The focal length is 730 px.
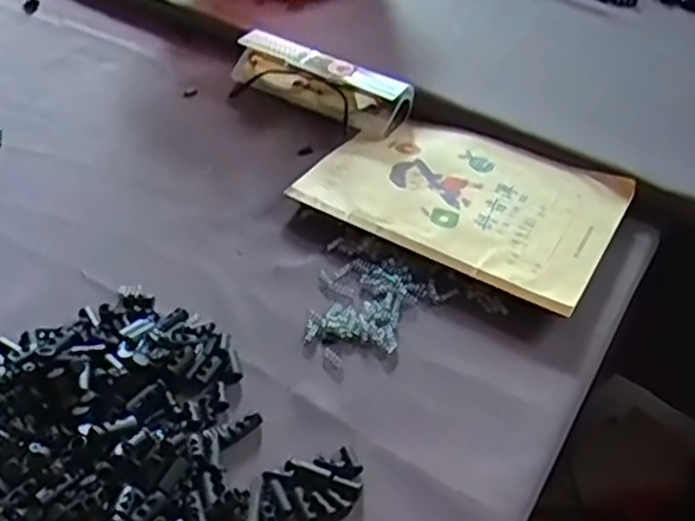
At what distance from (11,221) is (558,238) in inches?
14.86

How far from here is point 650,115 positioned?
0.849 m

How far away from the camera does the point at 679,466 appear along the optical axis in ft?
2.510

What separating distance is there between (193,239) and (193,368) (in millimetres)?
116

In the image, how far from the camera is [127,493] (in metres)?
0.358

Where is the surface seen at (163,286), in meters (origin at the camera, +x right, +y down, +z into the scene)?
(-0.118, 0.017, 0.468)

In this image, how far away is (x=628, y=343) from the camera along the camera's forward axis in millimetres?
655

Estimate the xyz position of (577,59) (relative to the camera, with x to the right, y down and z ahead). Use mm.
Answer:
(252, -221, 806)

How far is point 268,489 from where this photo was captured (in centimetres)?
37.0

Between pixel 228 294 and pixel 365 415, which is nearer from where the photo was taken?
pixel 365 415

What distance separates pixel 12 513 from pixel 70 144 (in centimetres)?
31.4

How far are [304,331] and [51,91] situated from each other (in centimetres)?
34.1

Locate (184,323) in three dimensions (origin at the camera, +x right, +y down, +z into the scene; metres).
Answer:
(-0.099, 0.038, 0.446)

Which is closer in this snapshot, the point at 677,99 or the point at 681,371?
the point at 681,371

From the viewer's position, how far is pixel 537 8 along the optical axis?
74.5 centimetres

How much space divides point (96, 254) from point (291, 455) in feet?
0.653

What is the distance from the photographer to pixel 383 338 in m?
0.443

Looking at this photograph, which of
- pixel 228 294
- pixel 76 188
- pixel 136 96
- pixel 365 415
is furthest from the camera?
pixel 136 96

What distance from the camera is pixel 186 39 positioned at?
68.8 cm

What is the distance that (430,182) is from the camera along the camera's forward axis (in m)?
0.534

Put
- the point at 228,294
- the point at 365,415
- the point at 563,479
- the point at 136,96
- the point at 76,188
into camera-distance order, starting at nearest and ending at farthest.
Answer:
the point at 365,415 < the point at 228,294 < the point at 76,188 < the point at 136,96 < the point at 563,479

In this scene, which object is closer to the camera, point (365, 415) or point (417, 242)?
point (365, 415)

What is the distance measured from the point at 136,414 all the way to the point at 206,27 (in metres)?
0.423
